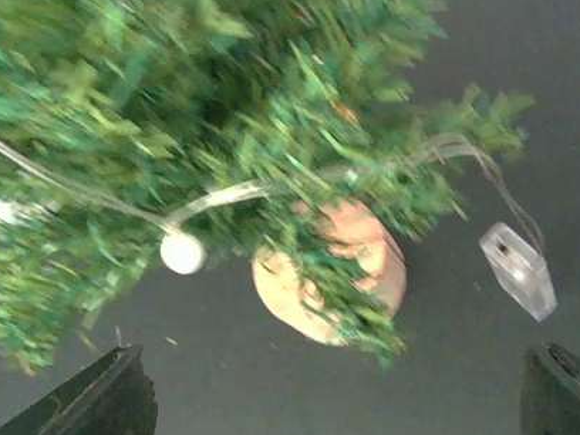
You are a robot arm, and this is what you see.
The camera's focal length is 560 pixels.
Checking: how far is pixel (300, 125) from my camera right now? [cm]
~16.3 centimeters

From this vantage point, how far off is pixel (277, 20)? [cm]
~21.6 centimeters

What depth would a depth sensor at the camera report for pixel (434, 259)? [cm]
~38.9 centimeters

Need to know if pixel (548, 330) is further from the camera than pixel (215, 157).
Yes

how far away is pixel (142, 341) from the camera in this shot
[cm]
~47.0 centimeters

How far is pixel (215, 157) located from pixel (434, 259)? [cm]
~21.6 centimeters

